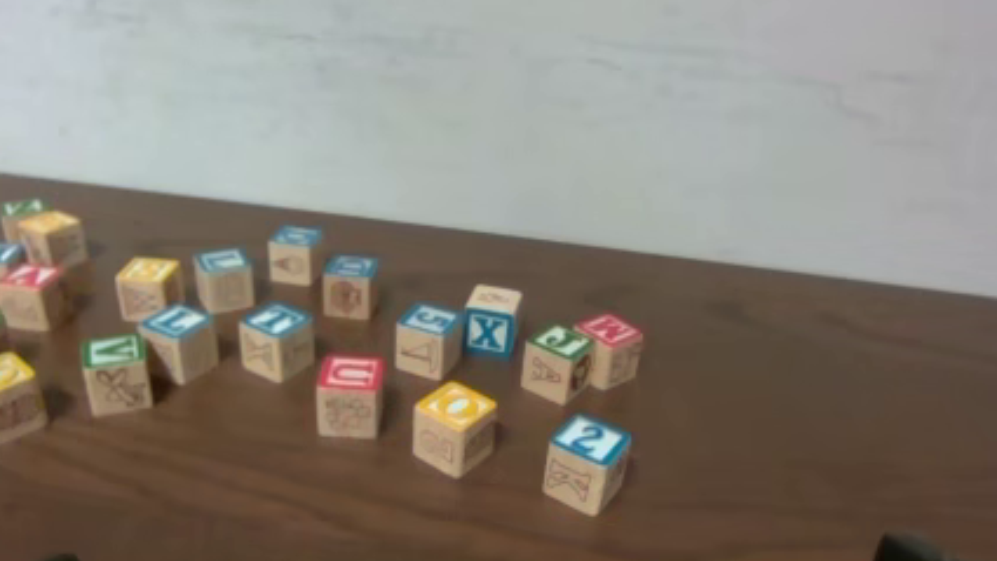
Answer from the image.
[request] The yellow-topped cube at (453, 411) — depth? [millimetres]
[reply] approx. 363 millimetres
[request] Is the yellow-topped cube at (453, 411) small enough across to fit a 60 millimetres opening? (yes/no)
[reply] yes
